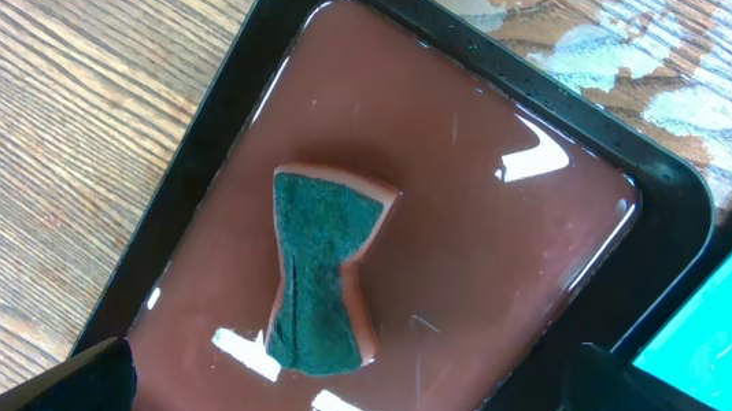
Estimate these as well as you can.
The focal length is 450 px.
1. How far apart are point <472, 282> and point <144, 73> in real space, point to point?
around 19.4 cm
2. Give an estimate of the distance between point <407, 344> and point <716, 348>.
around 13.9 cm
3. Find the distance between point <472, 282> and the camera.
around 21.5 cm
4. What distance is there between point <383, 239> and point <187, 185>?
around 9.6 cm
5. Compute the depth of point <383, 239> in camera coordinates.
around 21.7 cm
